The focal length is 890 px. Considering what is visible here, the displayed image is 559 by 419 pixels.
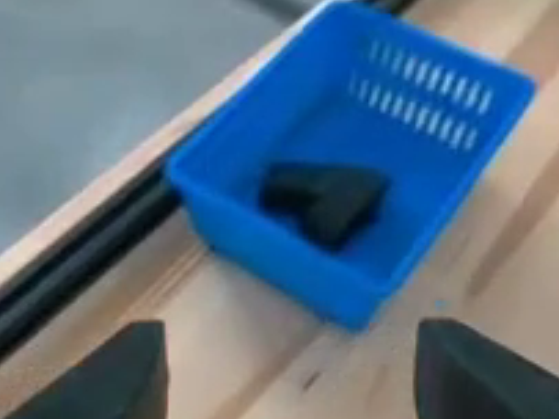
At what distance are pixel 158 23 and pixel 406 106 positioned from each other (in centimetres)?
148.2

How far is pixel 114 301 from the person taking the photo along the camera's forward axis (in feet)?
1.336

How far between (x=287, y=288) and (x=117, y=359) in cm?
31.8

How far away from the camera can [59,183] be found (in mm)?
1578

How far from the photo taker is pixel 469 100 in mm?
453

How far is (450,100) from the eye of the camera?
0.459 metres

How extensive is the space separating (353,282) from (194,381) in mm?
85

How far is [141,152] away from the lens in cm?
45.3

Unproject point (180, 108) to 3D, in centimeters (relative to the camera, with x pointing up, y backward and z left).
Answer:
(19.4, -171.7, 19.4)

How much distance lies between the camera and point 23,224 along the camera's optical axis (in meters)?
1.517

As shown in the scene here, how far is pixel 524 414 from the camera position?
7.9cm

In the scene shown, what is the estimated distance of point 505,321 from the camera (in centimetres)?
41.4

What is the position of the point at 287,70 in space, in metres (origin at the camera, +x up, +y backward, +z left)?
(0.069, -0.441, -0.003)

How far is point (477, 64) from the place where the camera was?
44.1cm

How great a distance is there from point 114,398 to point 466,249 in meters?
0.374

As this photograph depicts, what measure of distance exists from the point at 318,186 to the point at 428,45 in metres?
0.092

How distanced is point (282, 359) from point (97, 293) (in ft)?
0.297

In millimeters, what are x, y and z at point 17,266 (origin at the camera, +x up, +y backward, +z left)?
(-26, -397, 119)
